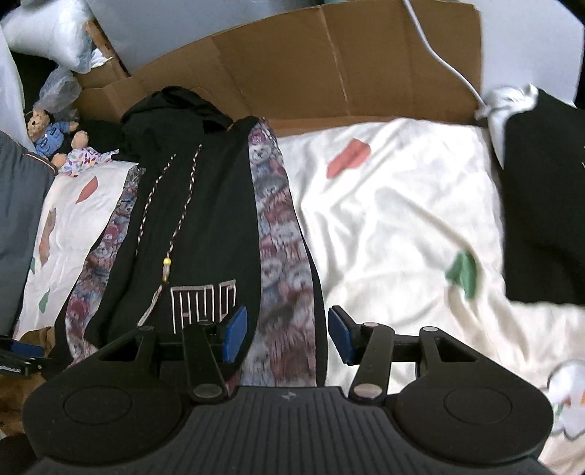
Depth-wise, the point at (308, 95) exceeds the white chest logo near (205, 303) by 13.9cm.
Depth-wise, the point at (354, 106) exceeds the white bedsheet near (402, 219) by 13.8cm.
From the lens, the point at (265, 72) is about 42.1cm away.
